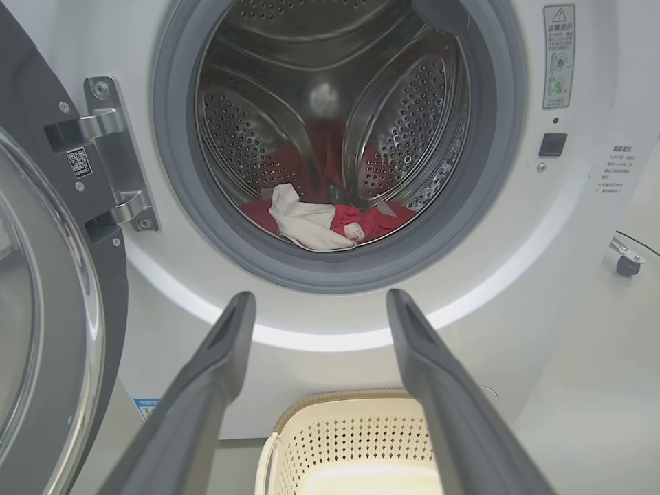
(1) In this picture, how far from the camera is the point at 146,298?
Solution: 369 millimeters
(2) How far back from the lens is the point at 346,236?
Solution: 394 millimeters
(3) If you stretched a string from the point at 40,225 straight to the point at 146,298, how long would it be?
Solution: 180 millimeters
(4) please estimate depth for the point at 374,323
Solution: 411 millimeters
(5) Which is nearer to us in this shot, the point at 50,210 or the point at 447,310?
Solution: the point at 50,210
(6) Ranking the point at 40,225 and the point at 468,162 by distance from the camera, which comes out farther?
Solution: the point at 468,162
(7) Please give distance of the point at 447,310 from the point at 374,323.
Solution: 88 millimeters
